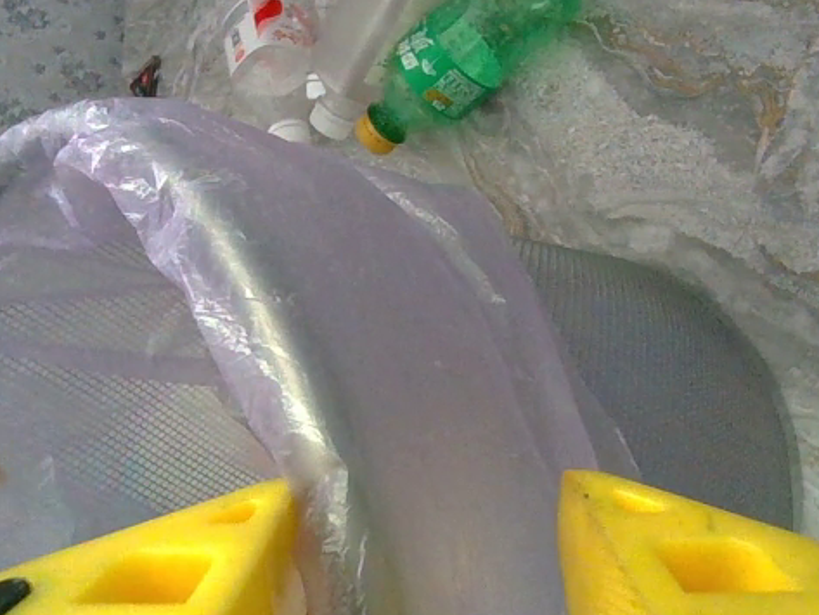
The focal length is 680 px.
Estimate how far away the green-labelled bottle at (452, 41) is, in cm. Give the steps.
Physical size ≈ 5.7 cm
Opposite edges: (428, 15), (496, 89)
Size in the image = √((496 - 428)² + (89 - 15)²) = 100 px
Distance from the camera = focal length · physical size / size in the image = 680 · 5.7 / 100 = 38.8 cm
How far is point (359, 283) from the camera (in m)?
0.109
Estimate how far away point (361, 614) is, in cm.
7.6
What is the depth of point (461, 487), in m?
0.099
